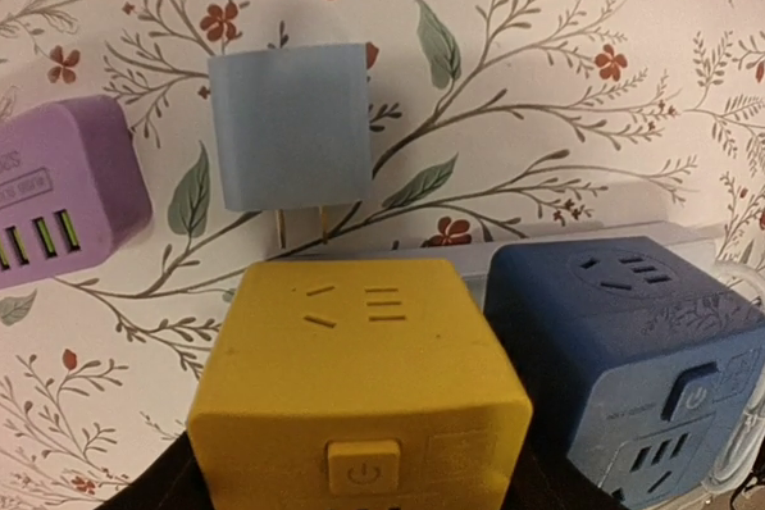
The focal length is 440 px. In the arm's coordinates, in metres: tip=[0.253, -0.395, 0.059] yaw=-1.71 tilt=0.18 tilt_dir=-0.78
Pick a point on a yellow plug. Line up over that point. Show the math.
Yellow plug: at (360, 394)
Going straight down, the gripper lands at: (341, 301)
Error right in the image ~ -0.002 m
Error up in the image ~ 0.030 m (measured parallel to the ground, though from here the point appears below the landing spot)
Image right, in the arm's axes = (cos(yaw), sin(yaw)) = (cos(-1.71), sin(-1.71)) = (-0.139, -0.990)
Image up, in the arm's axes = (-sin(yaw), cos(yaw)) = (0.990, -0.139)
Move = error right * image right + error up * image up = -0.002 * (-0.139, -0.990) + 0.030 * (0.990, -0.139) = (0.030, -0.002) m
New position = tip + move = (0.253, -0.395) + (0.030, -0.002) = (0.283, -0.397) m
Length of the move = sqrt(0.030**2 + (-0.002)**2) = 0.030 m
Lined up to begin with (within 0.02 m)? 0.030 >= 0.02, so no
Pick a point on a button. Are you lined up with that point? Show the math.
Button: at (364, 468)
Going straight down, the gripper lands at: (341, 301)
Error right in the image ~ -0.002 m
Error up in the image ~ 0.019 m (measured parallel to the ground, though from here the point appears below the landing spot)
Image right, in the arm's axes = (cos(yaw), sin(yaw)) = (cos(-1.71), sin(-1.71)) = (-0.139, -0.990)
Image up, in the arm's axes = (-sin(yaw), cos(yaw)) = (0.990, -0.139)
Move = error right * image right + error up * image up = -0.002 * (-0.139, -0.990) + 0.019 * (0.990, -0.139) = (0.019, -0.001) m
New position = tip + move = (0.253, -0.395) + (0.019, -0.001) = (0.272, -0.396) m
Length of the move = sqrt(0.019**2 + (-0.001)**2) = 0.019 m
Lined up (within 0.02 m)? 0.019 < 0.02, so yes
